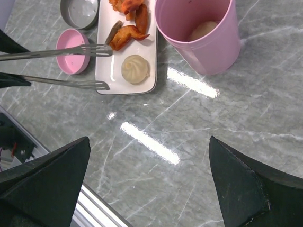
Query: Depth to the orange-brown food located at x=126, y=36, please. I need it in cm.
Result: 45.9 centimetres.
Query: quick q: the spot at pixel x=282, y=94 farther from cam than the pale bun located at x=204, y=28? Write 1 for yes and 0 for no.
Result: 0
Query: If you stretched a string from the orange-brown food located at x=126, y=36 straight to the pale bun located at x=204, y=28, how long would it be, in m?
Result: 0.168 metres.
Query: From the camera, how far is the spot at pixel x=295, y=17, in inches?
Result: 13.7 inches.
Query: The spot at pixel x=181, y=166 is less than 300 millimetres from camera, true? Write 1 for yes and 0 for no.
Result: 0
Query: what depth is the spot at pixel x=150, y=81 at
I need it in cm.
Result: 43.3 centimetres.
